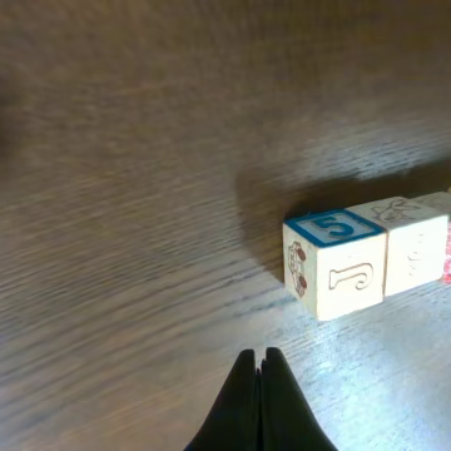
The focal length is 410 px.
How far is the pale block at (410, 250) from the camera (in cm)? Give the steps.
Physical size ≈ 3.8 cm
Edges: (393, 198), (421, 284)
Size in the image = √((421 − 393)² + (284 − 198)²) = 90 px
Depth = focal length × physical size / size in the image = 410 × 3.8 / 90 = 17.3 cm
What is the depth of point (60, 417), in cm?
15.4
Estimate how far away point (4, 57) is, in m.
0.114
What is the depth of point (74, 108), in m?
0.125
